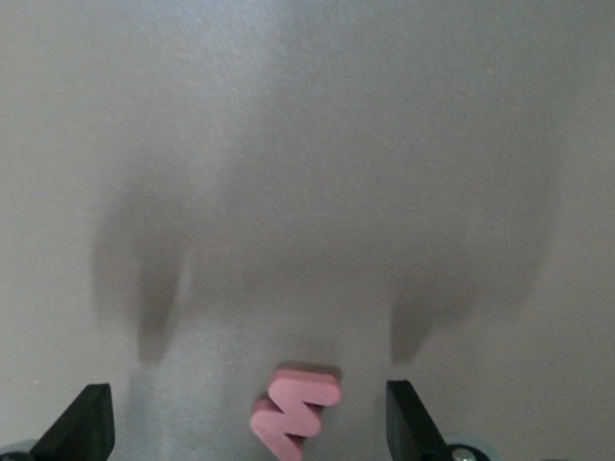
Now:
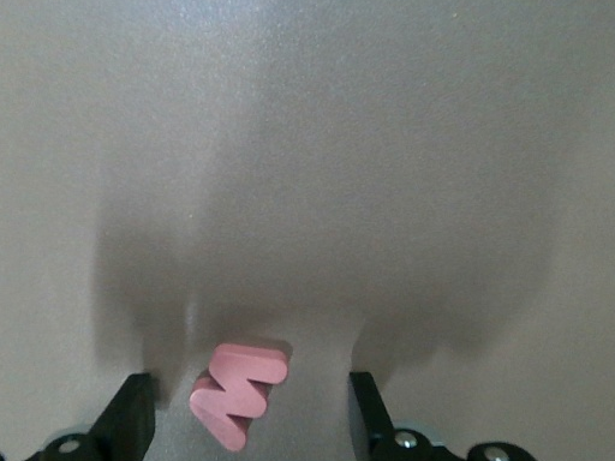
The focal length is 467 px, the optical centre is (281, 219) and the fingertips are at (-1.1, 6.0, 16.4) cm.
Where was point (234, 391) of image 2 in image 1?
[292, 413]
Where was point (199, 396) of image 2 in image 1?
[260, 418]
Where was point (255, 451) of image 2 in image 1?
out of view
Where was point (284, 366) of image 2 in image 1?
[336, 390]
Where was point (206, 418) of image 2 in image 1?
[266, 437]
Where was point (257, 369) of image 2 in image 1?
[312, 392]
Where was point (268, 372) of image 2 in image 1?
[322, 395]
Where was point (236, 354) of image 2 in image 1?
[293, 380]
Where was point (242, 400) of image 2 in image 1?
[298, 421]
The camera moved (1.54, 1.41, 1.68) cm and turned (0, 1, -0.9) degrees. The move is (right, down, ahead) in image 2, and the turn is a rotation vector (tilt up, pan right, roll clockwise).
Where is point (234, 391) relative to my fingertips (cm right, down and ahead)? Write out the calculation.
Match in image 1: (292, 413)
Lens distortion: small
With the camera's turn undone = (292, 413) rotated by (0, -1, 0.9) degrees = (281, 413)
Shift in x = 281 - 234 = 47 px
Pixels from centre = 281 - 281 = 0 px
Depth = (focal length · move right - pixels from centre · move ahead) / shift = (467 · 1.54 - 0 · 1.68) / 47 = (719.18 - 0) / 47 = 719.18 / 47 = 15.3 cm
Right of the camera = (x - centre x) · depth / focal length = (234 - 281) · 15.3 / 467 = -1.5 cm
Down from the camera = (y - centre y) · depth / focal length = (391 - 219) · 15.3 / 467 = 5.6 cm
From the fingertips = (right, down, depth) - fingertips = (-1.5, 5.6, 15.3) - (-1.1, 6.0, 16.4) = (-0.4, -0.4, -1.1) cm
Between the fingers? yes
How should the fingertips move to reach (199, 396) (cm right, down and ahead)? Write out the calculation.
Match in image 1: (260, 418)
Lens distortion: small
With the camera's turn undone = (260, 418) rotated by (0, -1, 0.9) degrees = (249, 418)
Shift in x = 249 - 199 = 50 px
Pixels from centre = 249 - 281 = -32 px
Depth = (focal length · move right - pixels from centre · move ahead) / shift = (467 · 1.54 - (-32) · 1.68) / 50 = (719.18 - (-53.76)) / 50 = 772.94 / 50 = 15.5 cm
Right of the camera = (x - centre x) · depth / focal length = (199 - 281) · 15.5 / 467 = -2.7 cm
Down from the camera = (y - centre y) · depth / focal length = (396 - 219) · 15.5 / 467 = 5.9 cm
From the fingertips = (right, down, depth) - fingertips = (-2.7, 5.9, 15.5) - (-1.1, 6.0, 16.4) = (-1.6, -0.1, -0.9) cm
Between the fingers? yes
